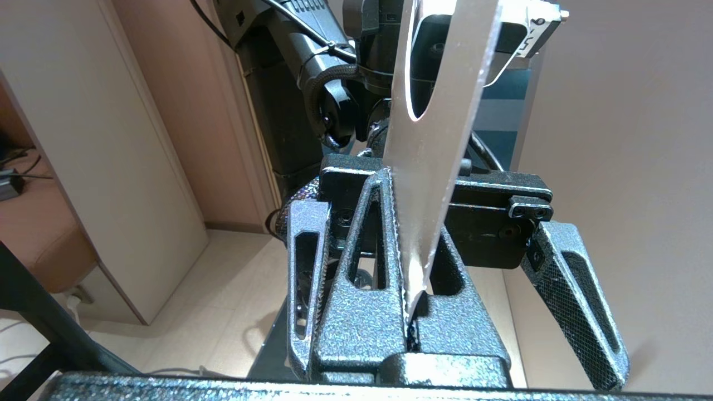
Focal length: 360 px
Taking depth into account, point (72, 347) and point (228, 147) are 0.891 meters apart.
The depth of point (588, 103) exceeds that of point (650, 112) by 0.181 meters.
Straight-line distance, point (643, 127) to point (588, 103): 0.185 meters.
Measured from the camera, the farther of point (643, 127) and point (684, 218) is point (643, 127).
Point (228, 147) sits 1.005 meters from the camera.
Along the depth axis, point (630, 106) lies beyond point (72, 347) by 0.368 meters.
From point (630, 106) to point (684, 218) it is 0.202 meters.
